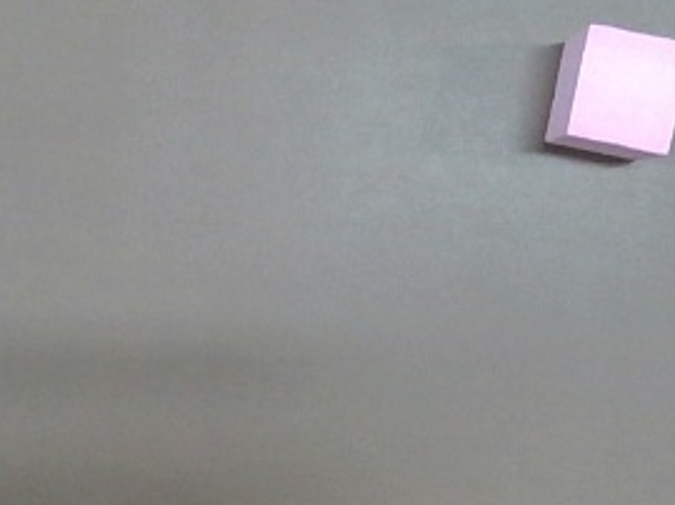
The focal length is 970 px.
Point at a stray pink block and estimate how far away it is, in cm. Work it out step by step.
Pixel: (621, 81)
Endpoints: (606, 152), (631, 32)
Apparent size = sqrt((631 - 606)^2 + (152 - 32)^2) = 123 px
Physical size: about 6.6 cm
Distance = focal length * physical size / apparent size = 970 * 6.6 / 123 = 52.0 cm
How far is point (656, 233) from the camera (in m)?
0.607
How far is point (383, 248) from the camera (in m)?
0.615
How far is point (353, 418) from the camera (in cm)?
63.4
